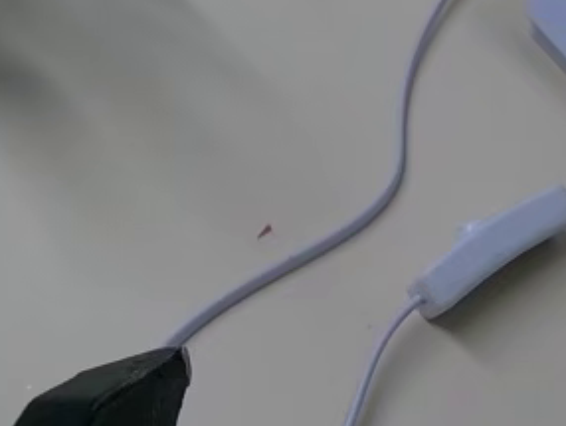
[request] what's the real distance point (179, 133) to point (382, 234)
Use centimeters.
[reply] 10 centimeters
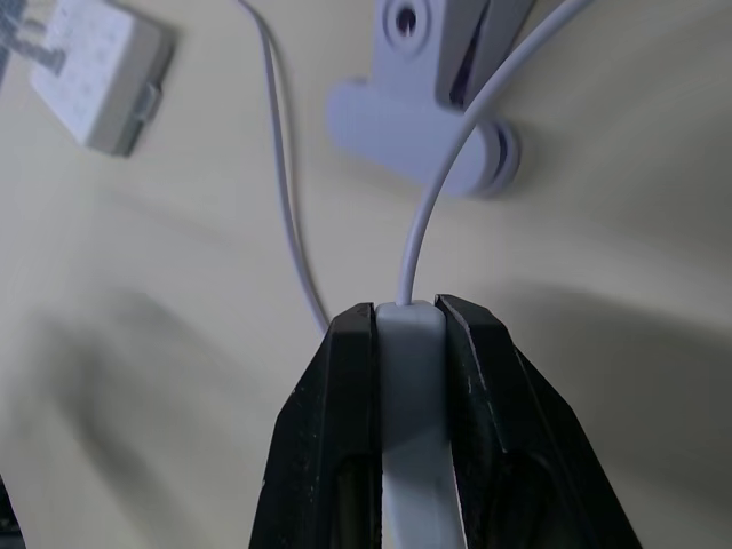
[request] what's the real distance point (461, 512) to point (268, 79)
Use centimeters.
[reply] 21 centimeters
